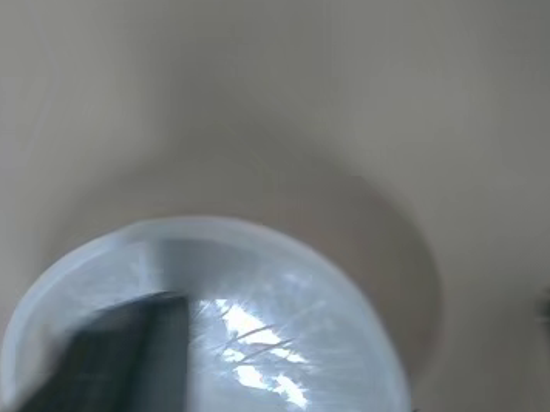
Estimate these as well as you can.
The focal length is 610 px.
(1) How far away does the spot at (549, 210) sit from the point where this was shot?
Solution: 0.089 metres
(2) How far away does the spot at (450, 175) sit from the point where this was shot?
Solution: 0.089 metres
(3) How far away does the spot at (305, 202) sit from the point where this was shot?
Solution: 0.094 metres
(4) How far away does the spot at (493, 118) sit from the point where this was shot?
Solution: 0.084 metres
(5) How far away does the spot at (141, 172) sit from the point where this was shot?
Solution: 0.096 metres
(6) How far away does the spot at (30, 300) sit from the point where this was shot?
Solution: 0.103 metres
